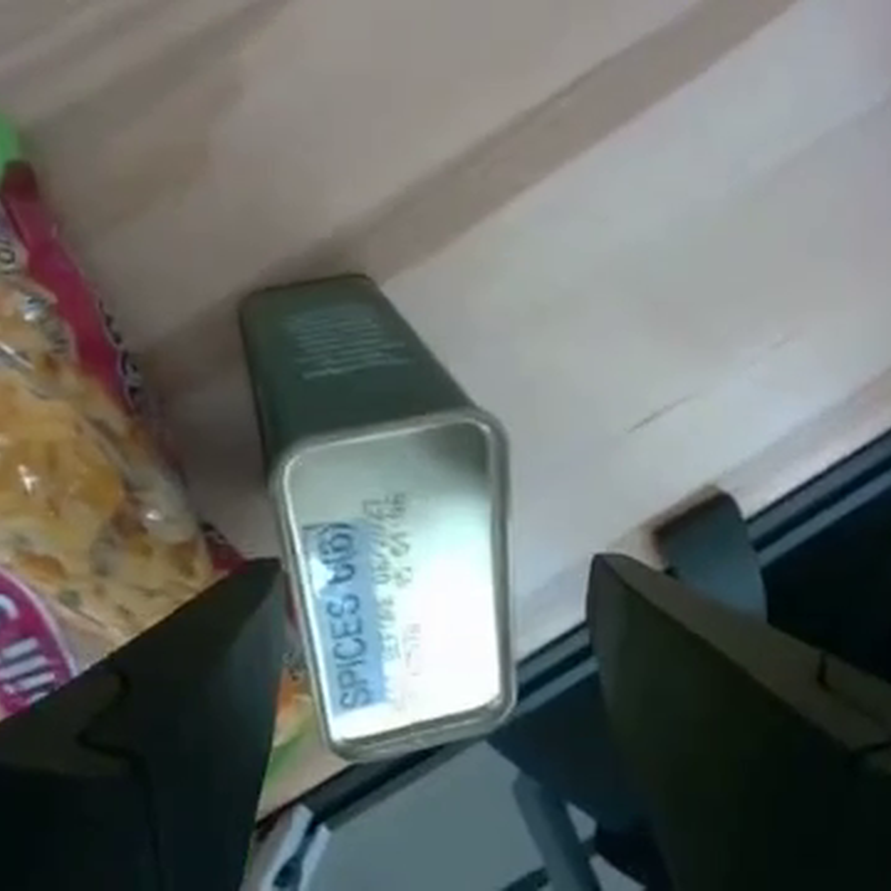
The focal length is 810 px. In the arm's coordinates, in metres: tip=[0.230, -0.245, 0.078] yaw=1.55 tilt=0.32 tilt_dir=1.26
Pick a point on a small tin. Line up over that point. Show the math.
Small tin: pixel (384, 449)
Where the gripper would land: (422, 552)
Error right in the picture: about -0.005 m
Error up in the picture: about 0.018 m
Picture right, in the arm's axes = (cos(yaw), sin(yaw)) = (cos(1.55), sin(1.55)) = (0.021, 1.000)
Picture up, in the arm's axes = (-sin(yaw), cos(yaw)) = (-1.000, 0.021)
Move = error right * picture right + error up * picture up = -0.005 * (0.021, 1.000) + 0.018 * (-1.000, 0.021) = (-0.018, -0.005) m
Target = tip + move = (0.230, -0.245) + (-0.018, -0.005) = (0.212, -0.250) m
Distance to move = sqrt((-0.018)^2 + (-0.005)^2) = 0.019 m
Lined up to begin with (within 0.02 m)? 0.019 < 0.02, so yes
